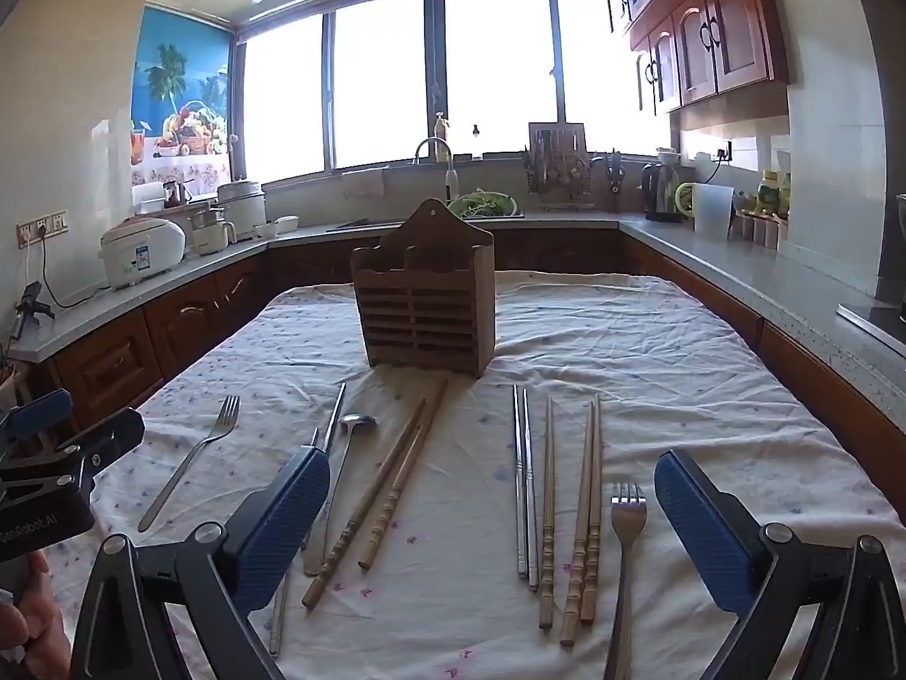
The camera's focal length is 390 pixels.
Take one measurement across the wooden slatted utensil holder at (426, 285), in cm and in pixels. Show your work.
Physical size ≈ 19.2 cm
Edges: (422, 203), (423, 368)
Size in the image = √((423 - 422)² + (368 - 203)²) = 165 px
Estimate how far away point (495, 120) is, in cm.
188.0
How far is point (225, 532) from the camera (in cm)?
6.1
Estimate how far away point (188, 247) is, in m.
1.343
